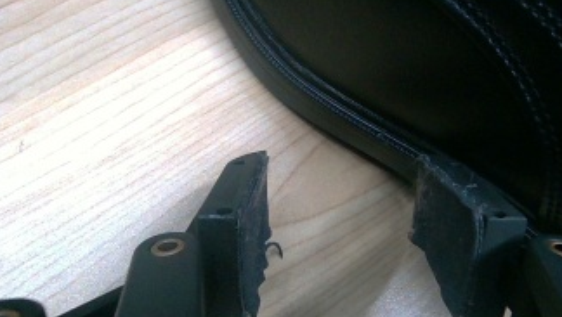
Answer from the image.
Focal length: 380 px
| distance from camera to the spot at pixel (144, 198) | 4.6 inches |
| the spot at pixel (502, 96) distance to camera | 2.9 inches |
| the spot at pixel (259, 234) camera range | 3.5 inches |
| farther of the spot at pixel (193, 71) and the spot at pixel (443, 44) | The spot at pixel (193, 71) |
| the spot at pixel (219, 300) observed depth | 2.9 inches |
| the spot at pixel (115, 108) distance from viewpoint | 5.1 inches |
